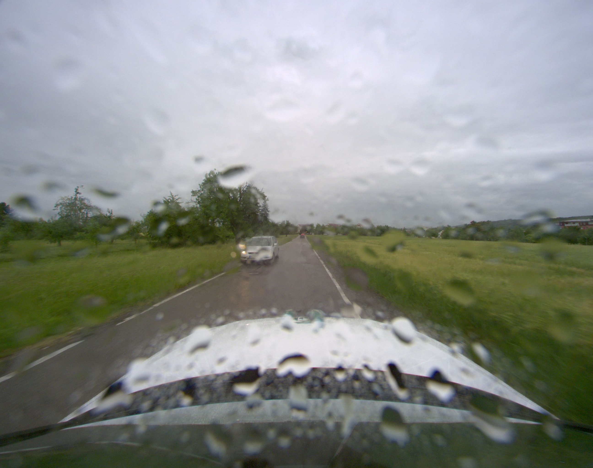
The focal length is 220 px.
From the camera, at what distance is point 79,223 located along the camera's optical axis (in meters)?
27.3

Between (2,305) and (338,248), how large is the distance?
14.6 metres

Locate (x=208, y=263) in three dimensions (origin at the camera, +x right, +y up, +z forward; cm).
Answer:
(-372, -122, 893)

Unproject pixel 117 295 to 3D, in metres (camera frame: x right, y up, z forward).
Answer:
(-4.69, -1.58, 5.67)

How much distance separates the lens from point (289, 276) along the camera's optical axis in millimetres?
8047

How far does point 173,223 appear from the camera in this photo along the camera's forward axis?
30.9 metres

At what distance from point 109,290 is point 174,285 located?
1489 millimetres

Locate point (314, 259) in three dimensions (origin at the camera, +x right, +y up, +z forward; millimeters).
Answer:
(831, -1629, 13741)

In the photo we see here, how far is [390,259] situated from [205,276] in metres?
7.00

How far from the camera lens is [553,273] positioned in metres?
7.51

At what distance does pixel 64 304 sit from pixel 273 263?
7.99 meters

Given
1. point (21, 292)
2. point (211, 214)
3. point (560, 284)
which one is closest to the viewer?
point (21, 292)

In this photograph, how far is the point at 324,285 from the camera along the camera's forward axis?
262 inches

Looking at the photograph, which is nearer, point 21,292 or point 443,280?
point 443,280

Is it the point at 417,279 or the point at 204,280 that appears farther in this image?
the point at 204,280

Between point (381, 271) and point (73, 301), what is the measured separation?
7727mm

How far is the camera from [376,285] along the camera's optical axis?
19.6ft

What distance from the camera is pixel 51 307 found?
15.7 feet

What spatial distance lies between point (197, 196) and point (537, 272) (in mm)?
28463

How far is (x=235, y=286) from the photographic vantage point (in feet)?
22.0

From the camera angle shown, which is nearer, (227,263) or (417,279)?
(417,279)

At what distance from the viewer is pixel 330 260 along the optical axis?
13.2 metres

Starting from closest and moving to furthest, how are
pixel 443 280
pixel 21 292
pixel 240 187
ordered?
pixel 443 280 < pixel 21 292 < pixel 240 187
